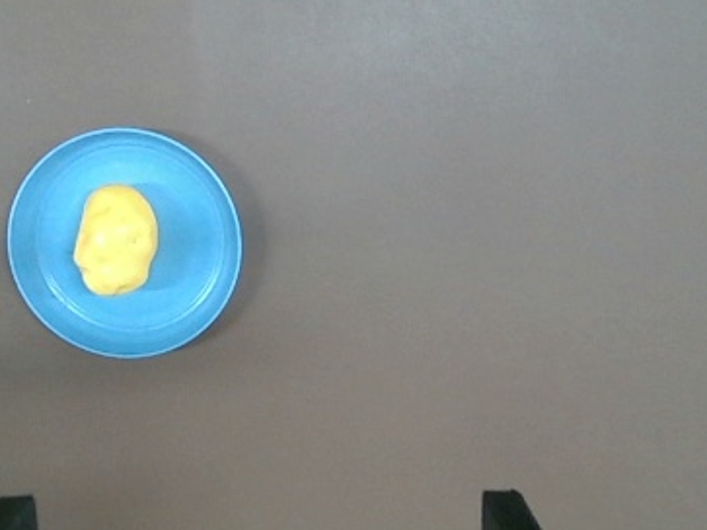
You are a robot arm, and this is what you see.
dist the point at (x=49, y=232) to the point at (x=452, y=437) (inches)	16
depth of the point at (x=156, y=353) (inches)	26
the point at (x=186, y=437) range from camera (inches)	28
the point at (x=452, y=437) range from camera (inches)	28
